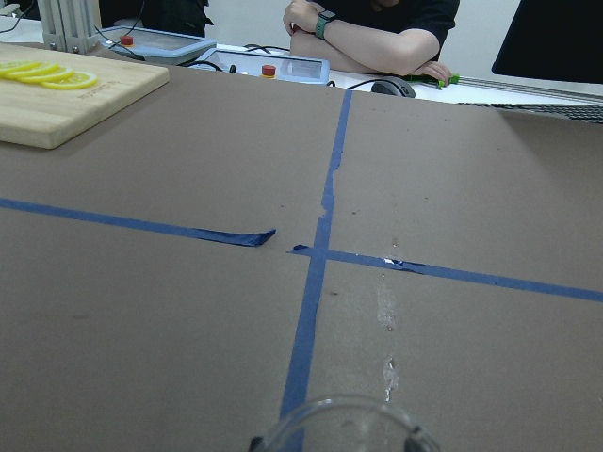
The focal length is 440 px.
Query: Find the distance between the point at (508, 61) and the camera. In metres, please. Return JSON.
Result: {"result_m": 0.633}
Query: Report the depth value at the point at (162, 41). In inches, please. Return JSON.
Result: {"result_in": 42.2}
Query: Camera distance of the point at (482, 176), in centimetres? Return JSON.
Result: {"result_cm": 41.8}
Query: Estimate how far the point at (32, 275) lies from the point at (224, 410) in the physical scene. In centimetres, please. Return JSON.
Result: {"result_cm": 13.9}
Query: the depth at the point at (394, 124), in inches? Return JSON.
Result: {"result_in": 20.4}
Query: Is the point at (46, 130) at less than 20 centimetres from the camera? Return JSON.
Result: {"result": false}
